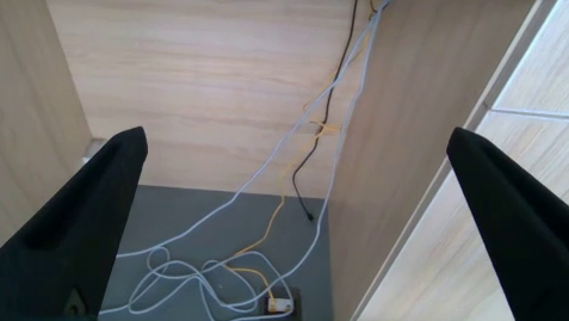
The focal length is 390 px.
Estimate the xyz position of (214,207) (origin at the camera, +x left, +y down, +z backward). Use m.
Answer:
(0.222, 0.146, -1.255)

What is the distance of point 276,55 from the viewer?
93.7 centimetres

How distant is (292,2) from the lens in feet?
2.768

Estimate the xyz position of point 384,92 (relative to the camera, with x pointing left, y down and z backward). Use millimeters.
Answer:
(-195, -133, -787)

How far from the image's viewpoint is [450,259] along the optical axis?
0.641 metres

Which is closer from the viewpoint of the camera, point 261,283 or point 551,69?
point 551,69

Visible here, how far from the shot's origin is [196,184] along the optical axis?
129.4 centimetres

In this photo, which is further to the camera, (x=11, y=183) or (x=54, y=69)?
(x=54, y=69)

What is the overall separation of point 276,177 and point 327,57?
447 millimetres

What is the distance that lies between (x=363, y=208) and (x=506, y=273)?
0.779 metres

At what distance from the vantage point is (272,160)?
3.915 ft

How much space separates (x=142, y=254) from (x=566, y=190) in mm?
1015

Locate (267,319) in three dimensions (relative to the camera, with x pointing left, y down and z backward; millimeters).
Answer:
(45, 418, -1060)

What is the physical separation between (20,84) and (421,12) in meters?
0.773

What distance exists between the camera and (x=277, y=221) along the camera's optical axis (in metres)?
1.235

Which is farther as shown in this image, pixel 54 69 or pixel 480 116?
pixel 54 69

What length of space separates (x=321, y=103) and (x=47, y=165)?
26.58 inches

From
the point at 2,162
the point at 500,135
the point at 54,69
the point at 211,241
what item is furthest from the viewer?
the point at 211,241

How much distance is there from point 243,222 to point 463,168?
44.41 inches

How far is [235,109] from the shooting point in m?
1.059

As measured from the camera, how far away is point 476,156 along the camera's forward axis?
0.391 feet

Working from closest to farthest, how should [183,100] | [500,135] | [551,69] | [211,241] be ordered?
[551,69]
[500,135]
[183,100]
[211,241]

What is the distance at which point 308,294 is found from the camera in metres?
1.113
